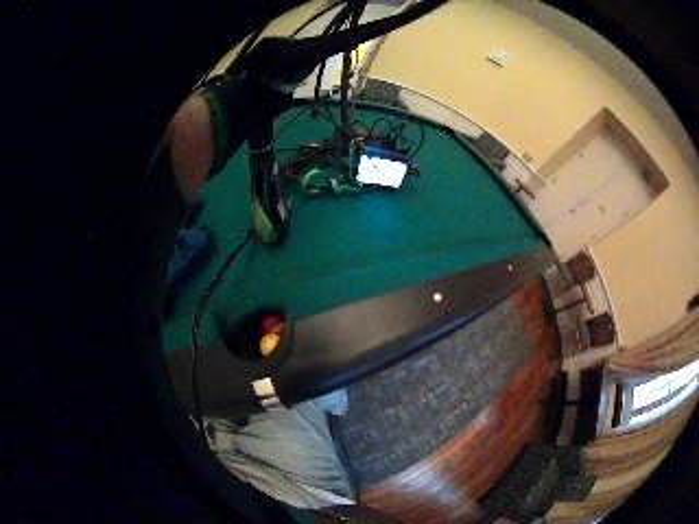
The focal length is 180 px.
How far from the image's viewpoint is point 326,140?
46.5cm

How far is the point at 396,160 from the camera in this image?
40.9cm

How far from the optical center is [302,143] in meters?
0.456

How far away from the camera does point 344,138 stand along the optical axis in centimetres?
45.3

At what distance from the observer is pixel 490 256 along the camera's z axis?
1.435 feet

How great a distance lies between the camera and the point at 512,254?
0.494 metres

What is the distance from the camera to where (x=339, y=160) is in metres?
0.428
